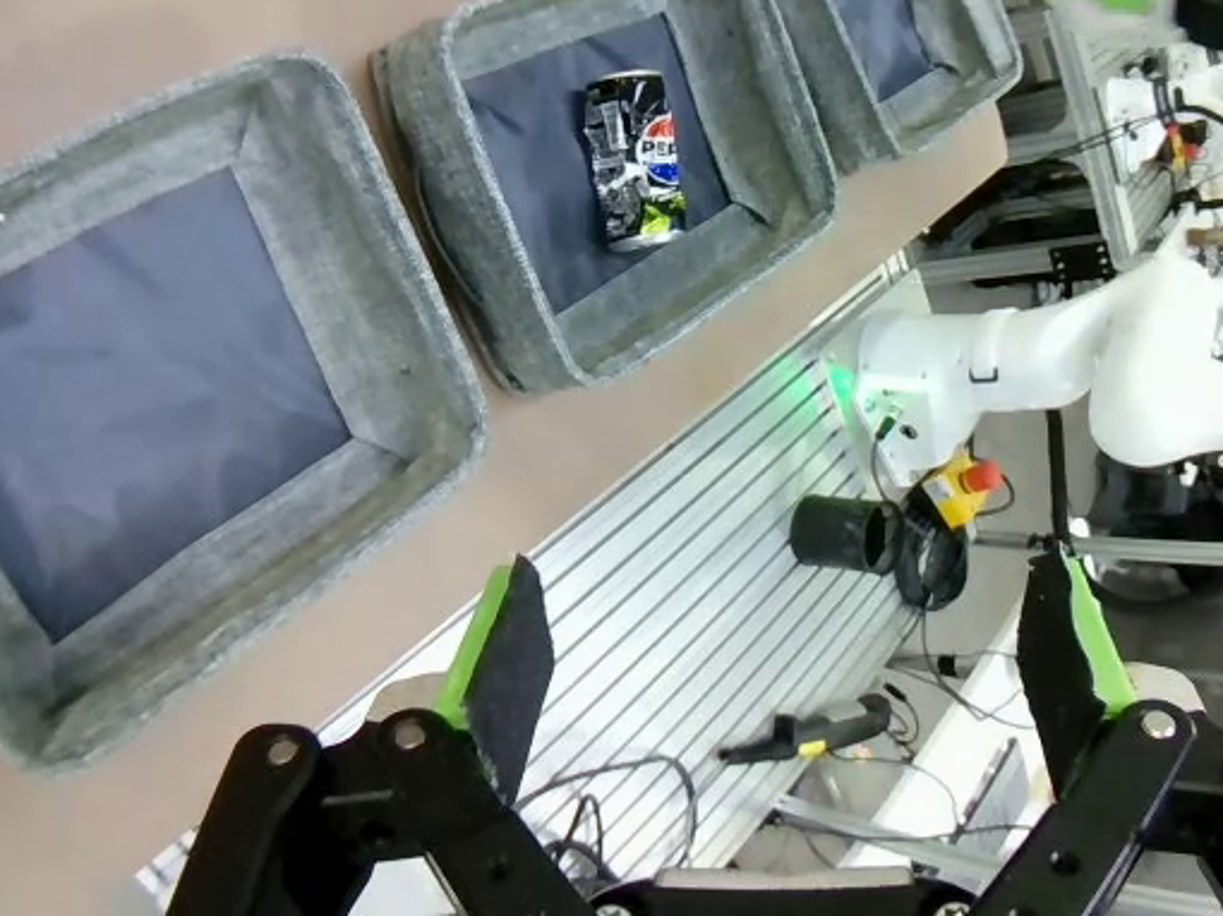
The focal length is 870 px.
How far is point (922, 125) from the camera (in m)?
0.813
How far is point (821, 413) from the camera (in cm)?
96.6
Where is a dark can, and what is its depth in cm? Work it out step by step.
Position in the image: (627, 118)
Edge pixels: (619, 76), (651, 245)
Apparent size = sqrt((651 - 619)^2 + (245 - 76)^2) = 172 px
True size: about 11.1 cm
Depth = focal length * true size / apparent size = 870 * 11.1 / 172 = 56.1 cm
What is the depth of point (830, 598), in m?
0.967
